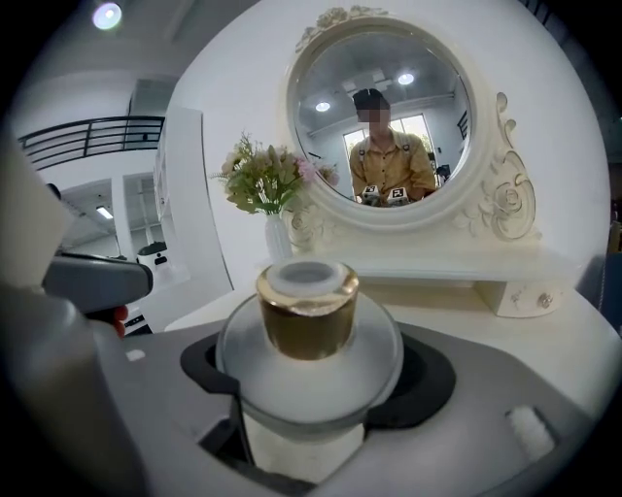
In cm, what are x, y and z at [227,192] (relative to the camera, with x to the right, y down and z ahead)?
(-21.5, -13.9, 33.0)

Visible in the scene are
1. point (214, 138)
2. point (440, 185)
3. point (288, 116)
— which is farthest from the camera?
point (214, 138)

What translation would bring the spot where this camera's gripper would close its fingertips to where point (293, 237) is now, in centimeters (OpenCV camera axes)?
(-4.9, -8.2, 32.5)

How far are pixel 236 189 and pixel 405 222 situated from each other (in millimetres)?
389

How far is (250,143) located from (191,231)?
747 millimetres

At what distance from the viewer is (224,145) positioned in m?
0.566

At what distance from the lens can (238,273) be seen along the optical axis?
2.652ft

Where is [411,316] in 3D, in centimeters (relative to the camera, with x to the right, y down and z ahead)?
(17.7, 12.6, 22.0)

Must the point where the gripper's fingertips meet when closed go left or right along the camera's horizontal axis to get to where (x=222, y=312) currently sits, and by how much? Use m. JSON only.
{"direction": "left", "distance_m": 0.240}

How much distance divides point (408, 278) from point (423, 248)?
0.363 ft

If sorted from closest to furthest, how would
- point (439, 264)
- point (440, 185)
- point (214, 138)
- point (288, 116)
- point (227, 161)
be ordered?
point (439, 264) → point (440, 185) → point (227, 161) → point (288, 116) → point (214, 138)

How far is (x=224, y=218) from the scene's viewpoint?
727 mm

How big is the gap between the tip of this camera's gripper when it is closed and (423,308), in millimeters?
258

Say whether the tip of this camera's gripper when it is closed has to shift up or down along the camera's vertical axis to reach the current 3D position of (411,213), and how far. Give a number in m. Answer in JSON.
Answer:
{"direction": "up", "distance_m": 0.122}

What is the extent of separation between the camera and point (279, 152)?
0.283m

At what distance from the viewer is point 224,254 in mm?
855

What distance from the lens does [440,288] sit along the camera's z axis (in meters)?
0.260

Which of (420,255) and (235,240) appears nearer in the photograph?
(420,255)

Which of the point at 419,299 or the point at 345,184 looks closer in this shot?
the point at 419,299

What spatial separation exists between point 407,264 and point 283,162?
0.320 metres

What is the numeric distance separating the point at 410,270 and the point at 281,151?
0.345 metres

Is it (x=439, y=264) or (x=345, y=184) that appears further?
(x=345, y=184)

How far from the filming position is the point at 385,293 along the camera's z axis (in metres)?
0.305

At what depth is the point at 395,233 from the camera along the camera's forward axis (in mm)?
292

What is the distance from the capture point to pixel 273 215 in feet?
1.149

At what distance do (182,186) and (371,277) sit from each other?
1.045 metres

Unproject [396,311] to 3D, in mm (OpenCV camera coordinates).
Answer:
(159, 122, 245)
